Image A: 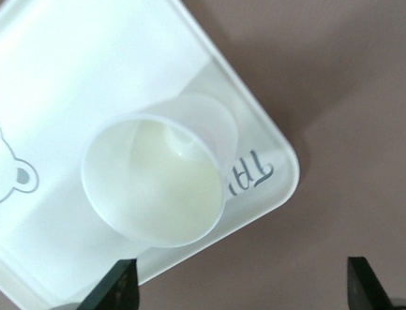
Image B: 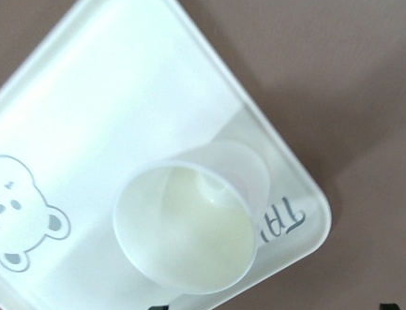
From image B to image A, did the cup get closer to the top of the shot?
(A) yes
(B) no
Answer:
A
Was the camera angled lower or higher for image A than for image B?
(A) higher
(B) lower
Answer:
B
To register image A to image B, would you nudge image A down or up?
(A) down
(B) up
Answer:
A
